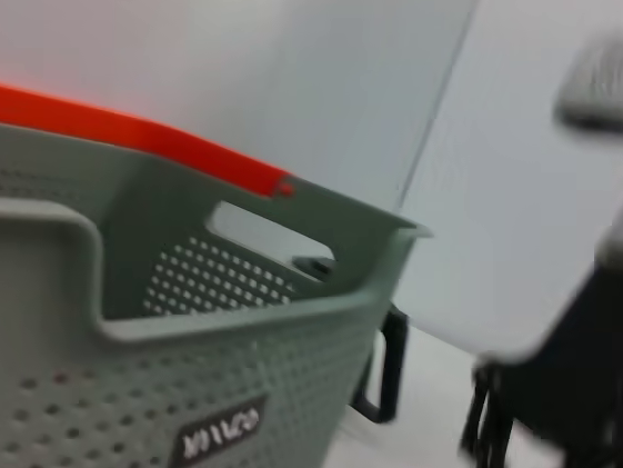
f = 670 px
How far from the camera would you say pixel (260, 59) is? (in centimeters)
60.9 centimeters
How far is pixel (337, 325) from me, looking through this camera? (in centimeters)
33.6 centimeters
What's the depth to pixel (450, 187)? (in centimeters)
94.6 centimeters
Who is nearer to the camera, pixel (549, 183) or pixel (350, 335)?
Pixel (350, 335)
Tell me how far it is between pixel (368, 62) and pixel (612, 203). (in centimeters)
36.0 centimeters
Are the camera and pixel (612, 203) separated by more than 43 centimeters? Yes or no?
Yes
